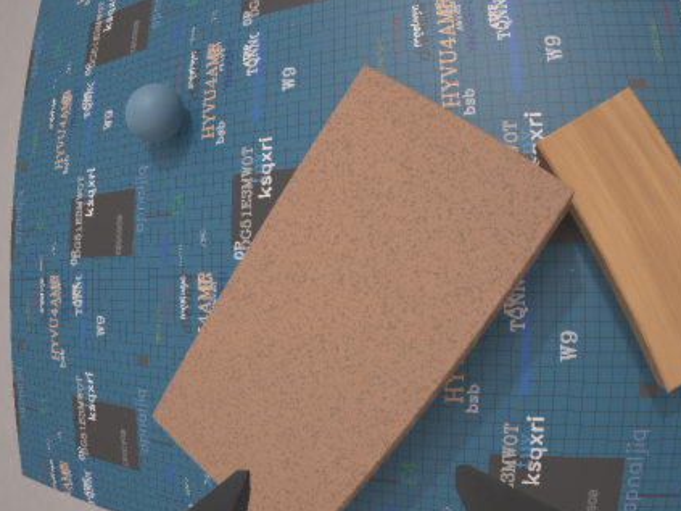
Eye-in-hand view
[request] Along the approach vector, what's the offset from the TCP to the surface at (x=136, y=60)? No need to be exact. Answer in a sentence.
[reply] Counting only the direction the gripper points, the surface at (x=136, y=60) is ahead of the jaw tips by 30 cm.
[request] where's the block at (x=651, y=239) from the tool tip, lateral vertical and depth
No need to be exact. Answer in a sentence.
[reply] To land the fingertips on the block at (x=651, y=239), translate the gripper 15 cm right, 5 cm up and 11 cm forward.
[request] how far is the hand from the box at (x=356, y=302) at the finger tips
No need to be exact. Answer in a sentence.
[reply] Right now, the box at (x=356, y=302) is 14 cm from the gripper tips.
